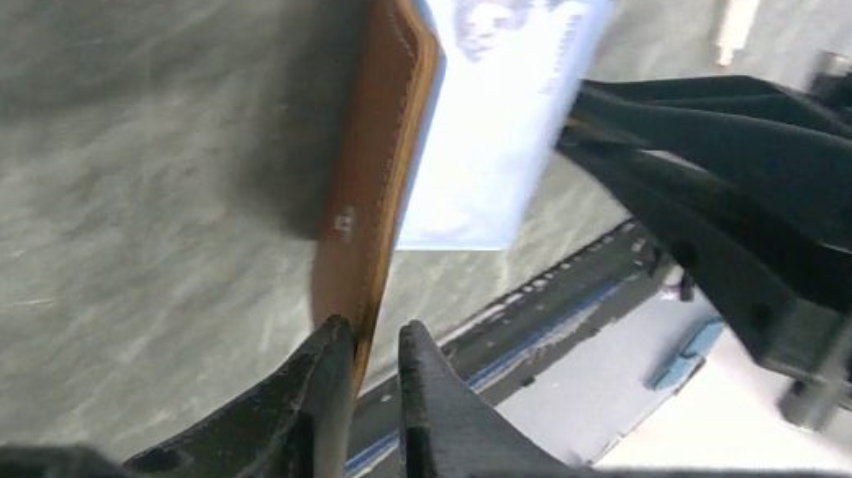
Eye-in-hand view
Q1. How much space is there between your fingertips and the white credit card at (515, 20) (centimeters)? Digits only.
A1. 9.3

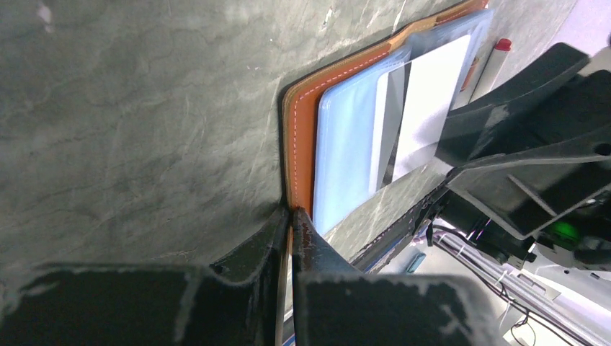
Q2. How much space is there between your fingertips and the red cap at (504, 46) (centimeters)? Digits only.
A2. 25.1

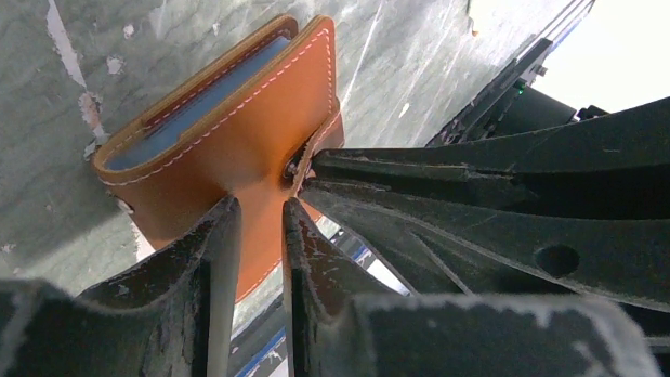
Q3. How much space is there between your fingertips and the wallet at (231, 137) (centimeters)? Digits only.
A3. 3.0

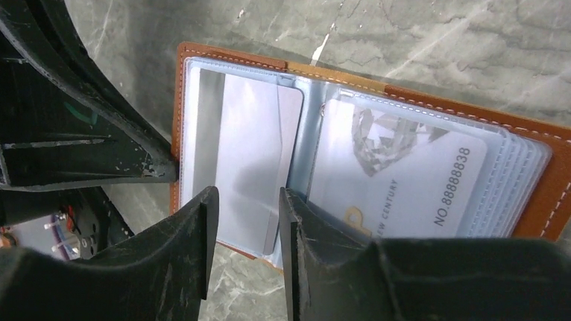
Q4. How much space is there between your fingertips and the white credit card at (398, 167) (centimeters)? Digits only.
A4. 6.7

